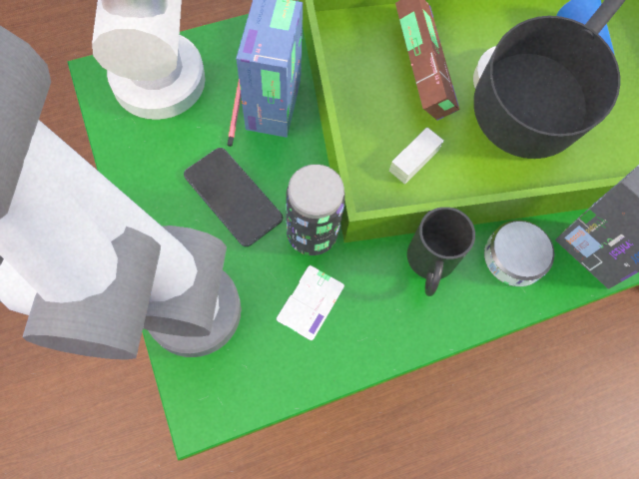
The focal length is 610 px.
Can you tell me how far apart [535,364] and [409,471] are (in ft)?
1.339

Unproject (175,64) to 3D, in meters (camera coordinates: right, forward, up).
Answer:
(-0.185, 0.774, 0.224)

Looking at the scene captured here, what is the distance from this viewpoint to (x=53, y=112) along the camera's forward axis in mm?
1684

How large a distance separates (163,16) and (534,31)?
49.7 cm

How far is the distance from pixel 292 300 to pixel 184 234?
8.15 inches

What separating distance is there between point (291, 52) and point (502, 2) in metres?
0.439

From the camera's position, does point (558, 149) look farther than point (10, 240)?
Yes

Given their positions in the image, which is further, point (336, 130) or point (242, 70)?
point (336, 130)

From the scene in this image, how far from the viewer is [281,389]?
0.748 metres

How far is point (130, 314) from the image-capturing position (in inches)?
19.20

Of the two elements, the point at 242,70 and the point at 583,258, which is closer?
the point at 242,70

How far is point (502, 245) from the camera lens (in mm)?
792

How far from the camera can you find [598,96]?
0.839 metres

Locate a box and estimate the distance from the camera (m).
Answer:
[271,65], 0.724 m

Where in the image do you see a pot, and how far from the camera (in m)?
[548,84], 0.884 m

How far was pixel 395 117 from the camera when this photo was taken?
0.892 metres

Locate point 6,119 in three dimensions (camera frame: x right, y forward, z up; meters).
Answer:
(-0.184, 0.355, 0.071)

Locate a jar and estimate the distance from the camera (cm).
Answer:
(314, 209), 68.5 cm

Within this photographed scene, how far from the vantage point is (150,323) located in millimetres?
637

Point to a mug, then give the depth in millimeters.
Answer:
(442, 239), 825 millimeters

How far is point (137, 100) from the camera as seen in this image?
2.774 feet
